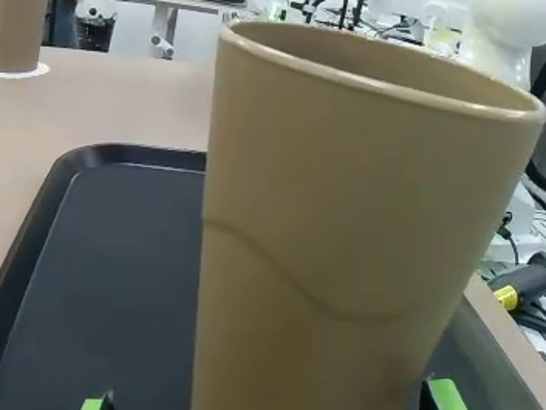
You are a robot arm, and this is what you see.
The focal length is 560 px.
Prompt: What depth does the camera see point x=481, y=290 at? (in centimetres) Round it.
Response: approx. 35 centimetres

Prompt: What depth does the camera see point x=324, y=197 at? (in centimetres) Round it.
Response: approx. 11 centimetres

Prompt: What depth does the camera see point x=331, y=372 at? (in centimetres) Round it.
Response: approx. 13 centimetres

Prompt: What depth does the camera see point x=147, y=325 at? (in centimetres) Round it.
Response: approx. 27 centimetres

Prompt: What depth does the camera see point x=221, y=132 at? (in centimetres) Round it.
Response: approx. 12 centimetres

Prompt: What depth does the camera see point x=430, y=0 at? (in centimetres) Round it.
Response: approx. 205 centimetres

